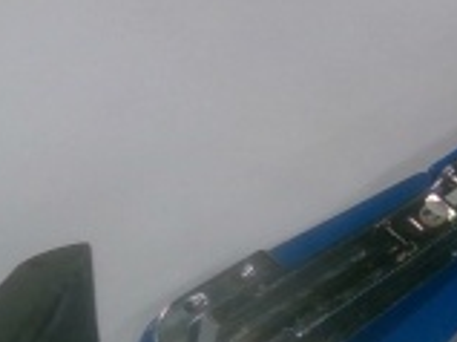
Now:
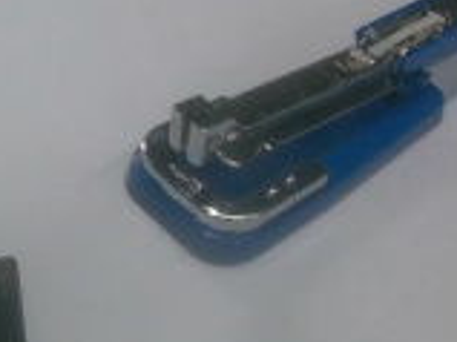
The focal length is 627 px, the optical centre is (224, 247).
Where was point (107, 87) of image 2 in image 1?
[114, 216]
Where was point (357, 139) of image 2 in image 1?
[429, 313]
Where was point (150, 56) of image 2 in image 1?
[168, 170]
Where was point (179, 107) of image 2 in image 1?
[214, 309]
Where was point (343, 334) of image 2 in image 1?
out of view
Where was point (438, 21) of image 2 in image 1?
out of view
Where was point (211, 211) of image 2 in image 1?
out of view
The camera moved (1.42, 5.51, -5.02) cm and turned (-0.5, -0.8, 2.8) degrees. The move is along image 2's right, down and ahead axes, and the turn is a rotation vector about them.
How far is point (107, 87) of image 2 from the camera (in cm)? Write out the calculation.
In image 1: (114, 216)
Lens distortion: small
With the camera's turn undone = (114, 216) rotated by (0.5, 0.8, -2.8) degrees = (121, 216)
Parallax in y = 216 − 87 = 129 px
Pixels from centre = 216 − 247 = -31 px
Depth = (focal length × move down − pixels from centre × move ahead) ÷ parallax = (627 × 5.51 − (-31) × (-5.02)) ÷ 129 = (3454.77 − 155.62) ÷ 129 = 3299.15 ÷ 129 = 25.6 cm
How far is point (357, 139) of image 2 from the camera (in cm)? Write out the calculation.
In image 1: (429, 313)
Lens distortion: small
With the camera's turn undone = (429, 313) rotated by (0.5, 0.8, -2.8) degrees = (441, 297)
Parallax in y = 297 − 139 = 158 px
Pixels from centre = 297 − 247 = 50 px
Depth = (focal length × move down − pixels from centre × move ahead) ÷ parallax = (627 × 5.51 − 50 × (-5.02)) ÷ 158 = (3454.77 − (-251)) ÷ 158 = 3705.77 ÷ 158 = 23.5 cm
